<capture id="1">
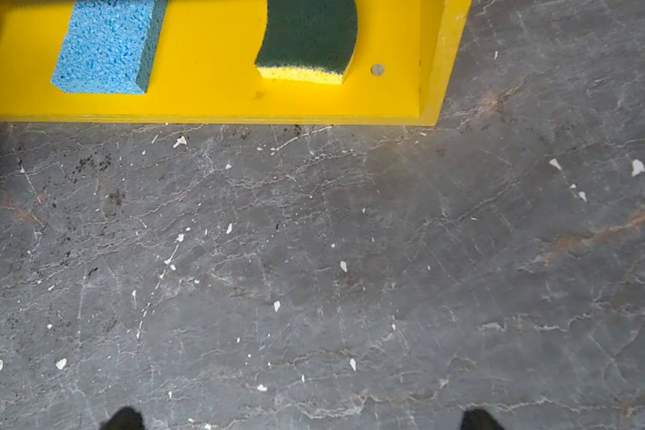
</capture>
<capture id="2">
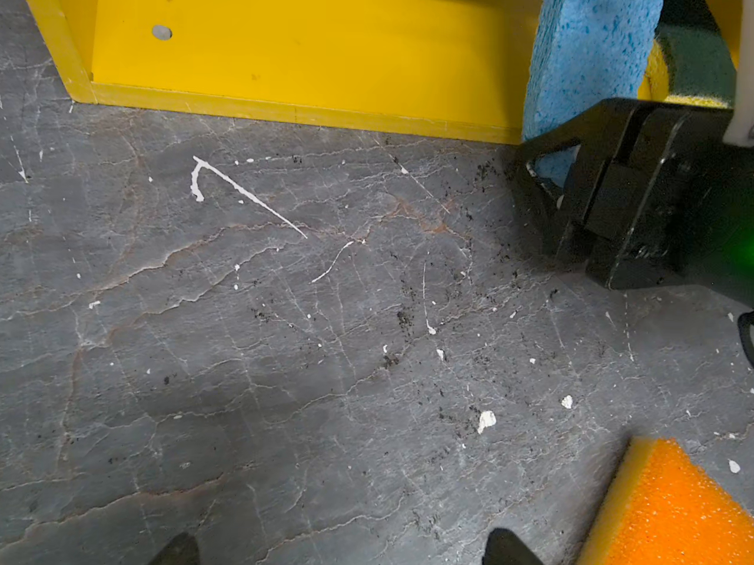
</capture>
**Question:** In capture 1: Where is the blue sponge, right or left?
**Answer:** left

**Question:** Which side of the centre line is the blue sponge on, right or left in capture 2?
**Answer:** right

